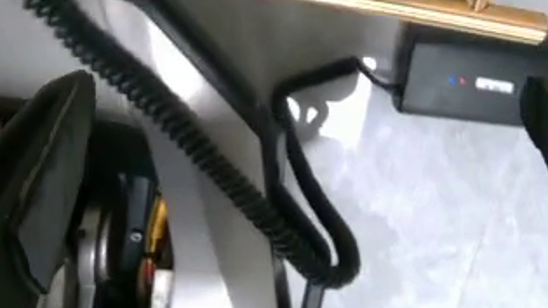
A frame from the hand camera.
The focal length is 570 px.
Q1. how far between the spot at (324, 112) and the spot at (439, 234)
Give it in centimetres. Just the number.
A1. 25.3

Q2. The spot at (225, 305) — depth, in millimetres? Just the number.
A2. 502

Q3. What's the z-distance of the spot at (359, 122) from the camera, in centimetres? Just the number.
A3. 74.3

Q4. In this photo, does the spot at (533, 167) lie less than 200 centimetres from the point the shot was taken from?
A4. Yes

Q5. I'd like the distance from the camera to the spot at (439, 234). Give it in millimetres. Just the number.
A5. 824

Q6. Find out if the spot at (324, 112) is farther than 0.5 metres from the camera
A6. Yes

